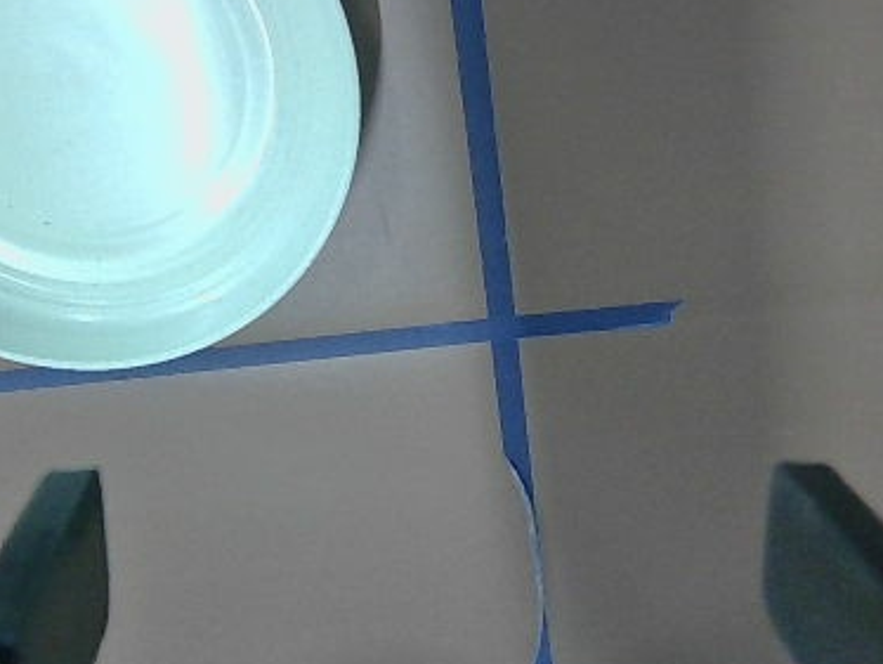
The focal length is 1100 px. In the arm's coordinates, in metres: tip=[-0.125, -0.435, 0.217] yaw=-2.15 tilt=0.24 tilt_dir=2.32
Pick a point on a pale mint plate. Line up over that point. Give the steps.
Pale mint plate: at (48, 62)
Spot straight below the gripper: (439, 53)
Gap right in the picture ~ -0.128 m
Gap up in the picture ~ 0.000 m
Picture right, in the arm's axes = (cos(yaw), sin(yaw)) = (cos(-2.15), sin(-2.15)) = (-0.547, -0.837)
Picture up, in the arm's axes = (-sin(yaw), cos(yaw)) = (0.837, -0.547)
Move = gap right * picture right + gap up * picture up = -0.128 * (-0.547, -0.837) + 0.000 * (0.837, -0.547) = (0.070, 0.107) m
Target = tip + move = (-0.125, -0.435) + (0.070, 0.107) = (-0.055, -0.328) m
Distance to move = sqrt(0.070**2 + 0.107**2) = 0.128 m
Already lined up (within 0.02 m)? 0.128 >= 0.02, so no
